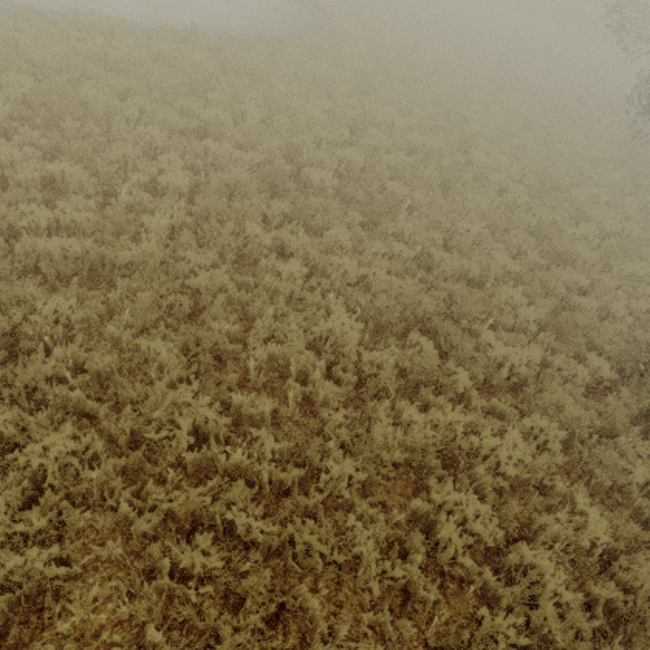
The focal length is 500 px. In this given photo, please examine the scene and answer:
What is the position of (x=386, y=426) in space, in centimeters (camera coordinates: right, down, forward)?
(75, 123, 598)

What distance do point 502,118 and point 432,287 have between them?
12.6 metres

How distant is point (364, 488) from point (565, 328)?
16.4ft

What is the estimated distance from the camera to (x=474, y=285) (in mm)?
9686

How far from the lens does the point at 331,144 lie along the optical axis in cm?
1243

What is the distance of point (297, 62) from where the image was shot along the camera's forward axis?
1598cm

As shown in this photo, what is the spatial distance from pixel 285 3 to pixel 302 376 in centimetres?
2319

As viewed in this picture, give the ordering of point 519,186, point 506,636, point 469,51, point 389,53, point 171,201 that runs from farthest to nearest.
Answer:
point 469,51 > point 389,53 > point 519,186 > point 171,201 > point 506,636

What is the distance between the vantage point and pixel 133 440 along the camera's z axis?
5.39m

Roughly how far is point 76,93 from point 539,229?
420 inches

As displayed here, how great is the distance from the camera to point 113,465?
4.81m

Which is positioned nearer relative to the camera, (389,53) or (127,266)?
(127,266)

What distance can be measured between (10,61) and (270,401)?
352 inches

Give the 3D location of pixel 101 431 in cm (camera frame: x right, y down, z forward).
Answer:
(-238, 113, 537)

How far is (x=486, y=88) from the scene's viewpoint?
69.4 feet

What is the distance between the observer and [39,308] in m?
5.76

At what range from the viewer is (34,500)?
15.4ft

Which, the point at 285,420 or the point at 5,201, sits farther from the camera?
the point at 5,201

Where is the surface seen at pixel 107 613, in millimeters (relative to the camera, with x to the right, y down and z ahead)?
(-1786, 2377, 4130)

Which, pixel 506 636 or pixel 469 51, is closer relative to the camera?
pixel 506 636

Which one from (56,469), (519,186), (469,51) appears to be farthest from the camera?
(469,51)

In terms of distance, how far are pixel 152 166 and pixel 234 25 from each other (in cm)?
1247
